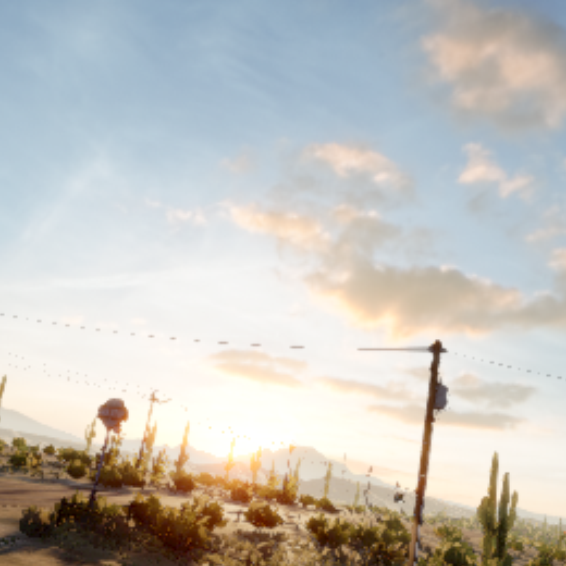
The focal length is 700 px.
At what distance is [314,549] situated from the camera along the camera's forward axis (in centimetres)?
3547

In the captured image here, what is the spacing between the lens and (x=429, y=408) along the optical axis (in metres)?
21.7

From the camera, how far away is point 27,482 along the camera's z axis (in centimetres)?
4056

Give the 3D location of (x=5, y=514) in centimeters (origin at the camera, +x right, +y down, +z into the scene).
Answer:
(-996, 837, 2375)

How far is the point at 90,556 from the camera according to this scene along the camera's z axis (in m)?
19.6

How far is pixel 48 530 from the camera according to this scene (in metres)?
20.5

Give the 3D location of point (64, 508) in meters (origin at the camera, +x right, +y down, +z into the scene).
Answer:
(-8.20, 8.47, 24.93)

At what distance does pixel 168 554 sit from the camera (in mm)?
22532

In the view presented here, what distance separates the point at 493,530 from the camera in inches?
2033

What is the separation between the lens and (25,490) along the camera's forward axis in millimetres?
33396

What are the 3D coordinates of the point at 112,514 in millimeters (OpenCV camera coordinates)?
(-6503, 8790, 25333)

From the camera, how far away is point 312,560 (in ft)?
96.9
